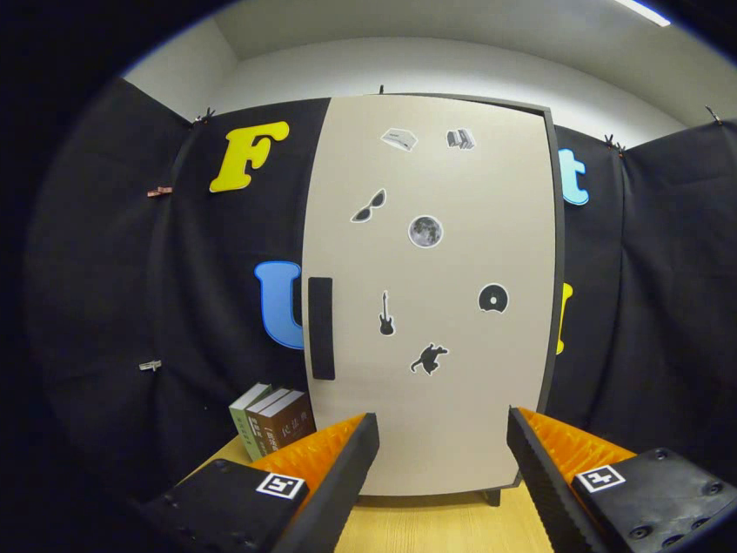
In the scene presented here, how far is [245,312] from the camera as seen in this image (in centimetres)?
85.5

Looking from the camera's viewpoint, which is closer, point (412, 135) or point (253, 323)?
point (412, 135)

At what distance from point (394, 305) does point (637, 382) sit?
42.72 inches

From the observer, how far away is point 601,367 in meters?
0.79

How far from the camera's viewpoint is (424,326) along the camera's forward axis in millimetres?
339

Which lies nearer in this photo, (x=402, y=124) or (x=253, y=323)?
(x=402, y=124)

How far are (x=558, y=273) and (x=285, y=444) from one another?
2.166 feet

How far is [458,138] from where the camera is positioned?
33.4 centimetres

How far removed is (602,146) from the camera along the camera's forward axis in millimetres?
747

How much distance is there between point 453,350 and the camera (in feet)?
1.10

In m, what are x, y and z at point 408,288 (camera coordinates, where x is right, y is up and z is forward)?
(0.048, -0.017, 0.340)

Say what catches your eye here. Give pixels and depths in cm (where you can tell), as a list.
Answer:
- cabinet [433,295]: 33.9 cm
- handle [322,327]: 33.6 cm
- pale wooden desk [416,538]

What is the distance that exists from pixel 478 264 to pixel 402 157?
7.35 inches

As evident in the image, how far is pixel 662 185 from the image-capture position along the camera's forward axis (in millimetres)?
549

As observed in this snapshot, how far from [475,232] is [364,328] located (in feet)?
0.64

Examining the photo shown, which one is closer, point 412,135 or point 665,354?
point 412,135

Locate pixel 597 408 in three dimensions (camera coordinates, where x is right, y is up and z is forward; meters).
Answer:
(0.928, -0.639, 0.787)

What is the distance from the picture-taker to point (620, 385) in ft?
2.30
